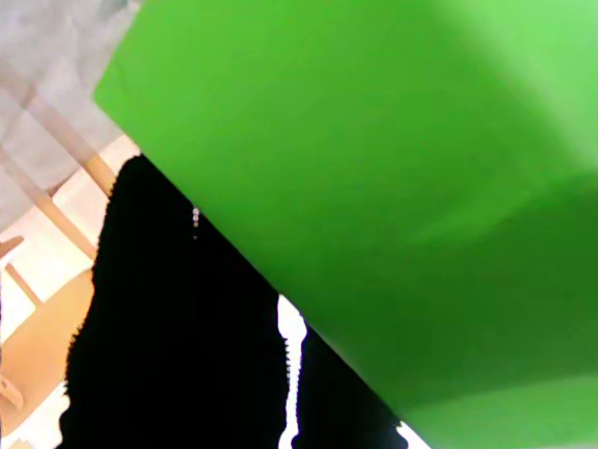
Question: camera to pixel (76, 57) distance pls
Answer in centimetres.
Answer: Around 25.1 cm.

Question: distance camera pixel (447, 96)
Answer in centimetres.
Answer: Around 6.5 cm.

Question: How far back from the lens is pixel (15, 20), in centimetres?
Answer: Around 17.9 cm.

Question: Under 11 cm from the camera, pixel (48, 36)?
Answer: No.

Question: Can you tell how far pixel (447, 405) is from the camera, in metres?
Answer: Around 0.097 m.

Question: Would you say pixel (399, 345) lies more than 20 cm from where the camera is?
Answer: No.

